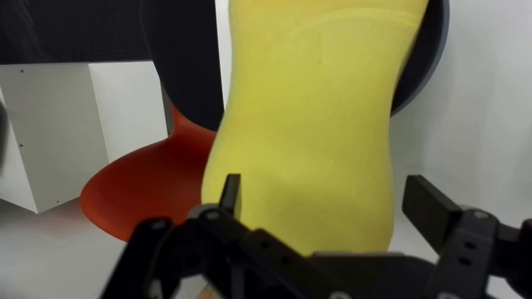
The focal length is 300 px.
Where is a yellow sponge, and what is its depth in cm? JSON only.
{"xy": [320, 49], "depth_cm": 17.9}
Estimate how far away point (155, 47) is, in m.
0.814
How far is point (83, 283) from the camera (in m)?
0.825
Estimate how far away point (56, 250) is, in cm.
95.9
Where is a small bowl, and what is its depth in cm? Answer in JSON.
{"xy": [427, 50], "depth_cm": 20.2}
